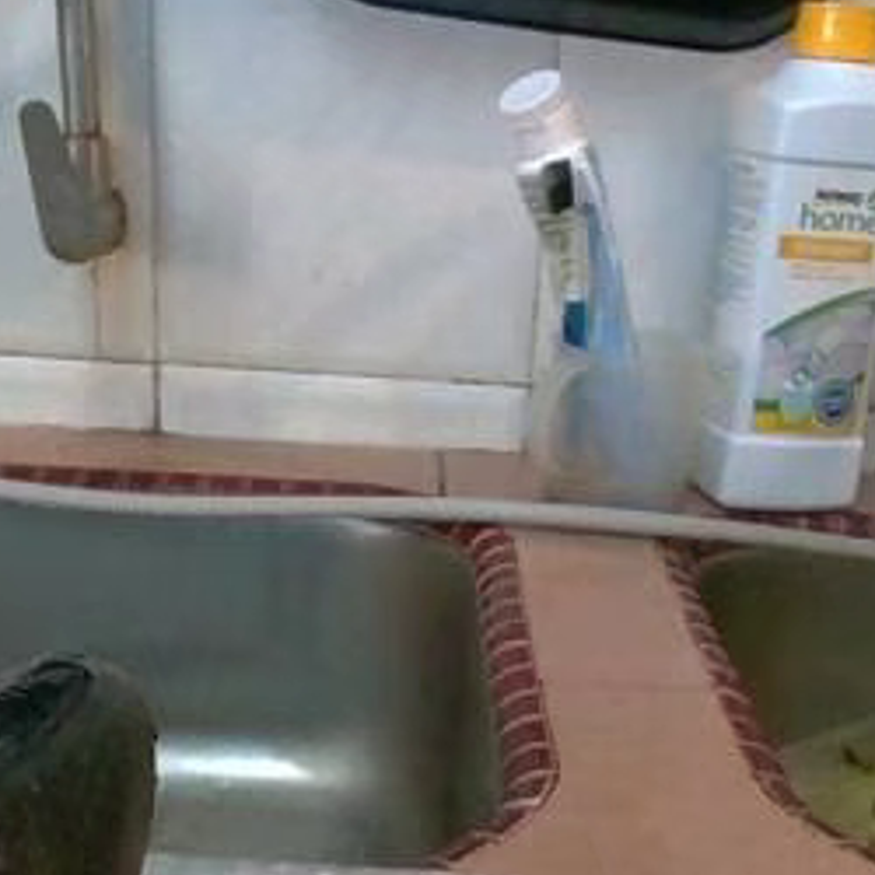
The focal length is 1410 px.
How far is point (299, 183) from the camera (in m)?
0.688
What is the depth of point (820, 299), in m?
0.638
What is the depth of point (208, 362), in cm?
72.0
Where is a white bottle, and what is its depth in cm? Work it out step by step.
Position in the image: (831, 141)
Edges: (765, 508), (849, 4)
Apparent size = sqrt((849 - 765)**2 + (508 - 4)**2) = 511 px
Physical size ~ 22.6 cm
Distance = focal length * physical size / apparent size = 1410 * 22.6 / 511 = 62.4 cm
